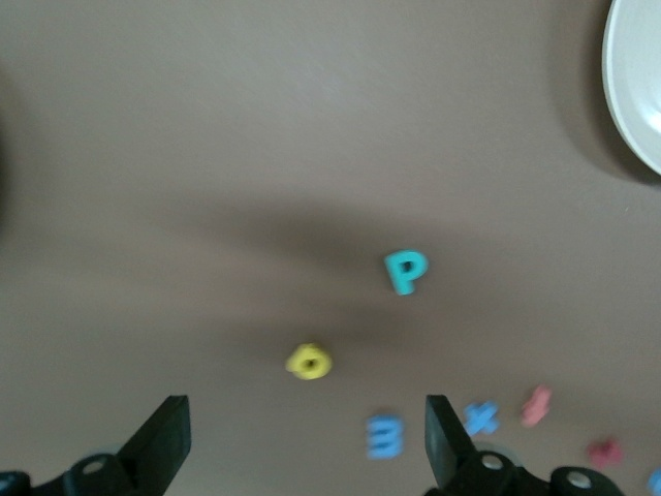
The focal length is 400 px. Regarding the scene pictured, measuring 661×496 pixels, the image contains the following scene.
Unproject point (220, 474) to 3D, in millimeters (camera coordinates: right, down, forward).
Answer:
(-98, 192, 344)

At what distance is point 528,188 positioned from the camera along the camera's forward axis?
0.288 meters

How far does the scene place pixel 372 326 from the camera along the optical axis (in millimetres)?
312

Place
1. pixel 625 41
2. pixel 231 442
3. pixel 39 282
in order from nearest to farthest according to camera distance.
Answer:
pixel 625 41
pixel 39 282
pixel 231 442

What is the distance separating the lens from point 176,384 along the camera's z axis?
12.56 inches

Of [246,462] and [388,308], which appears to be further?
[246,462]

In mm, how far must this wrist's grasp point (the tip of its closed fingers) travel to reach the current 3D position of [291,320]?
146

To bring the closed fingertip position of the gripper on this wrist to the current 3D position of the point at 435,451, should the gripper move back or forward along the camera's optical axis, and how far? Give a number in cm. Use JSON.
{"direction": "back", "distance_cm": 3.0}

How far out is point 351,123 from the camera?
0.890ft

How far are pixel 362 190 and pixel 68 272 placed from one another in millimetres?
222

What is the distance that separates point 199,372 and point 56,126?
203 millimetres

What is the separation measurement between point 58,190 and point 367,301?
233 mm

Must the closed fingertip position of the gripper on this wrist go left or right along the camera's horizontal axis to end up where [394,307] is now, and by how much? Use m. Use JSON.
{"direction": "right", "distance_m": 0.057}

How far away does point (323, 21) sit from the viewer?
25.4cm

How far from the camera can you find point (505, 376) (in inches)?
12.95

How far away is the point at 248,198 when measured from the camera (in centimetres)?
28.2

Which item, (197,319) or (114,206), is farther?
(197,319)

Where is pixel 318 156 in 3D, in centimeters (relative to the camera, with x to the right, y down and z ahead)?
(-1.0, -6.6, 27.6)

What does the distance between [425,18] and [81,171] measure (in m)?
0.251

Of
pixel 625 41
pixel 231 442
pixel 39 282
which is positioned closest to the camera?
pixel 625 41

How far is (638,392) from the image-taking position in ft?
1.111

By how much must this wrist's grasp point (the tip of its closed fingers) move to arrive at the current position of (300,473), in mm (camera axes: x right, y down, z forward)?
(-19, 131, 183)

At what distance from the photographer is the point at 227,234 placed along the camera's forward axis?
28.8cm

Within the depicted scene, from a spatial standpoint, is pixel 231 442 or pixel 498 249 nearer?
pixel 498 249

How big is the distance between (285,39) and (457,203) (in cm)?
16.0

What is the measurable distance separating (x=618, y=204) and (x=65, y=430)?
46.9 centimetres

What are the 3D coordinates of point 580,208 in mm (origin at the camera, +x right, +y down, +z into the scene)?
(183, -33, 294)
